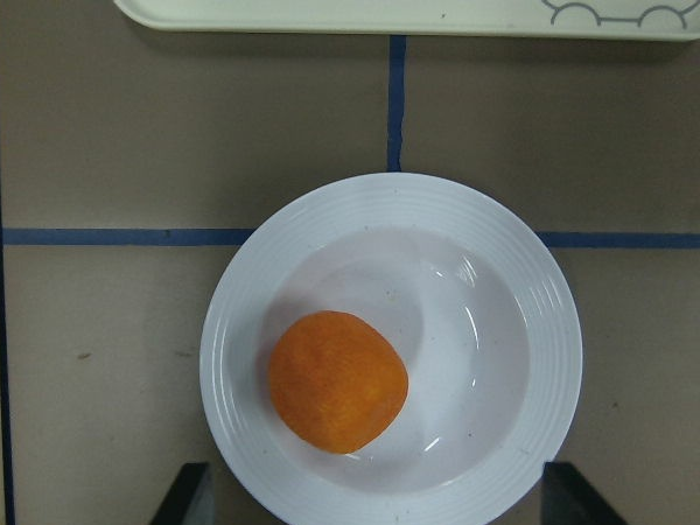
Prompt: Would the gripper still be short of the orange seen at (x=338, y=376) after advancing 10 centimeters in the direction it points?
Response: yes

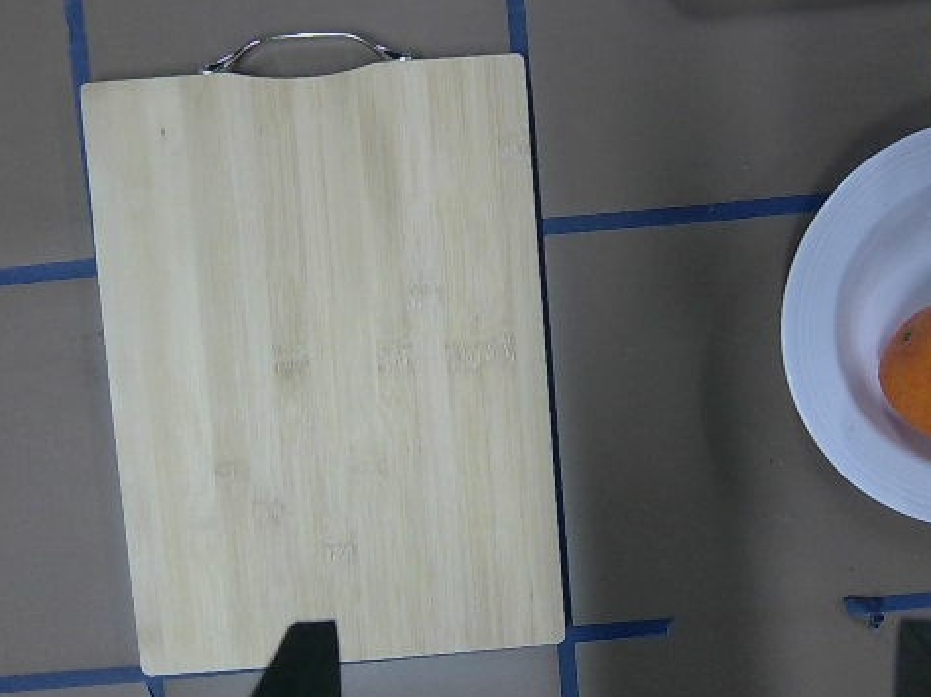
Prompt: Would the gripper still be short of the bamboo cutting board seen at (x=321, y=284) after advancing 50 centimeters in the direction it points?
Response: no

